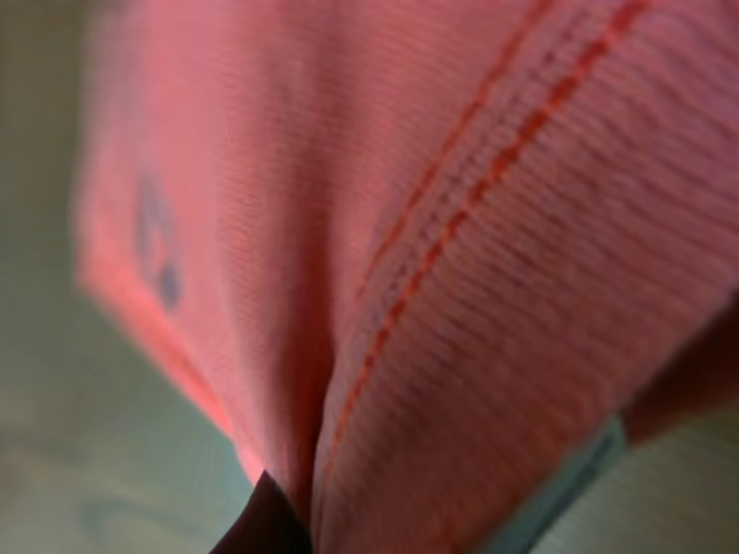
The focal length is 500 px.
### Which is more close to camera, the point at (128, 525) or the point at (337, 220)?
The point at (337, 220) sits closer.

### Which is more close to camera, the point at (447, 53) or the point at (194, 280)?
The point at (447, 53) sits closer.

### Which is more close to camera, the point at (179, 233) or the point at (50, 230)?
The point at (179, 233) sits closer.

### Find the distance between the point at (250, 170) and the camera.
Maybe 8.3 inches.

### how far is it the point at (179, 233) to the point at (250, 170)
roughly 2.0 inches

